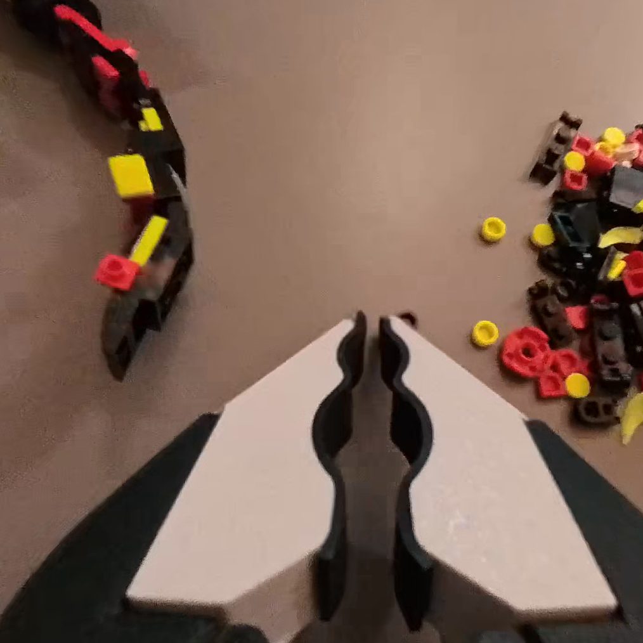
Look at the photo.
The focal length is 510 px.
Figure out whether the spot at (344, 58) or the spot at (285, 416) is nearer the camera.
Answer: the spot at (285, 416)
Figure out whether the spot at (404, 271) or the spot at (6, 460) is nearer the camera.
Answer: the spot at (6, 460)
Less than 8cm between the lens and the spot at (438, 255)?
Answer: no
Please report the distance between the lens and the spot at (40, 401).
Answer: 14.7cm
